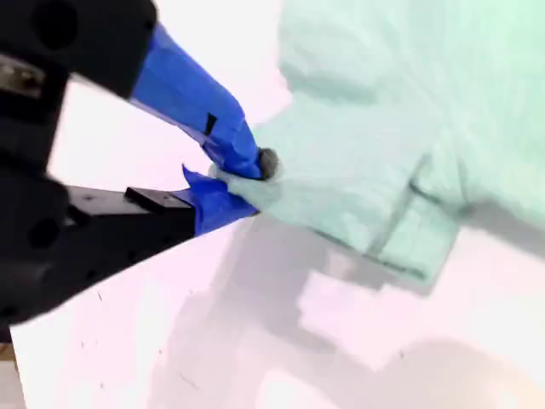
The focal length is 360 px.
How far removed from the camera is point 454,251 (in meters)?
0.12

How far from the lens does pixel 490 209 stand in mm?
117

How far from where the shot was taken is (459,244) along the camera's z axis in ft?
0.39

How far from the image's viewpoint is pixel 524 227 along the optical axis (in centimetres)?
11.1
